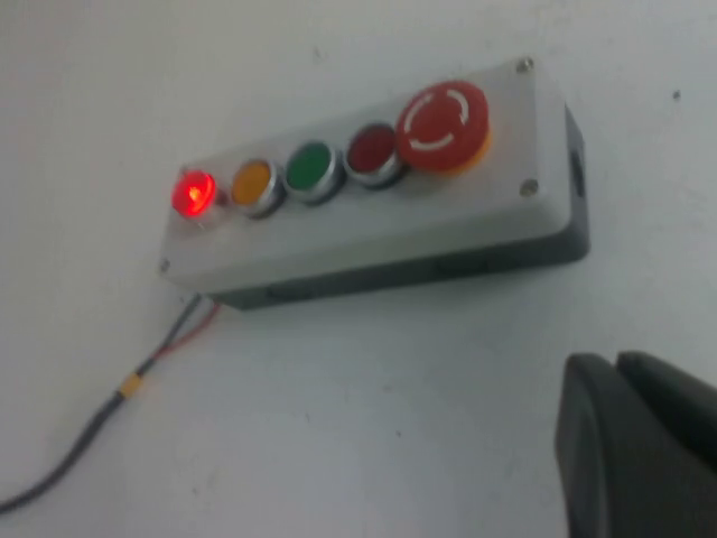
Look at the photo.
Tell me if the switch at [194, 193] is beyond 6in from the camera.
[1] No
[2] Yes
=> 2
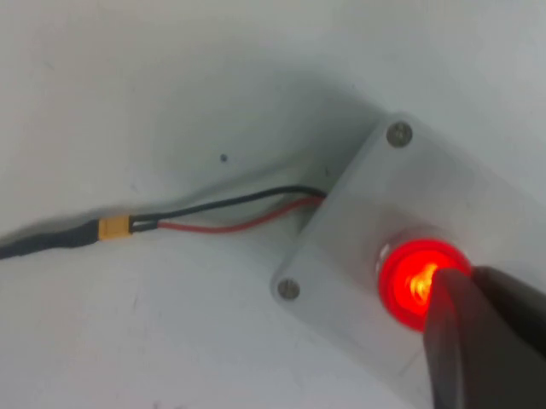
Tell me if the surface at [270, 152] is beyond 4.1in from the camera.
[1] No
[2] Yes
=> 2
